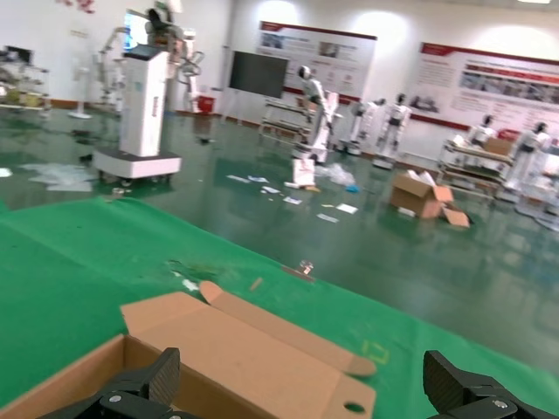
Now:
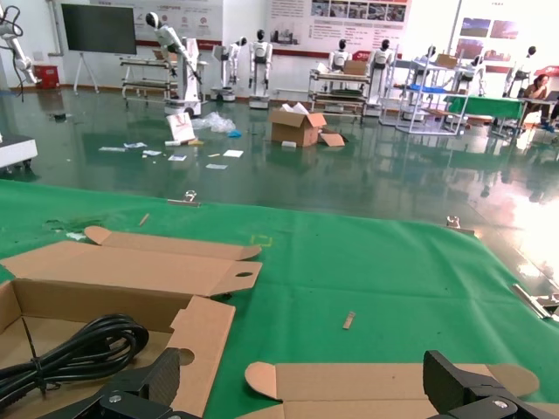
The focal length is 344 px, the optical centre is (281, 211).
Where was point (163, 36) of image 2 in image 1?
[309, 87]
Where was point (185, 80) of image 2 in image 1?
[318, 129]
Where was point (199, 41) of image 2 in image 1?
[340, 95]
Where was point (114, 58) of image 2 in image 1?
[262, 99]
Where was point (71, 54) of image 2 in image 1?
[228, 90]
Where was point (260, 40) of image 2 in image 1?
[399, 103]
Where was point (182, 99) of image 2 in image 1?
[310, 145]
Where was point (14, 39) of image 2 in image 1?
[191, 77]
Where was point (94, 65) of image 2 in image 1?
[244, 102]
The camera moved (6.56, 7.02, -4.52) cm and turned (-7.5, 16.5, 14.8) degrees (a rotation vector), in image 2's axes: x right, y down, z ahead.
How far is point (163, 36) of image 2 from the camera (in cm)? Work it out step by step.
Match in image 1: (309, 87)
Lens distortion: small
Without the rotation = (309, 87) rotated by (7.5, -16.5, -14.8) degrees = (166, 38)
Shift in x = 166 - 163 = 3 px, too small to triangulate
Depth ≈ 431.7 cm
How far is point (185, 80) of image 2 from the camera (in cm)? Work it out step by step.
Match in image 1: (318, 129)
Lens distortion: small
Without the rotation = (318, 129) rotated by (7.5, -16.5, -14.8) degrees = (189, 84)
Shift in x = 189 - 185 = 4 px, too small to triangulate
Depth ≈ 467.6 cm
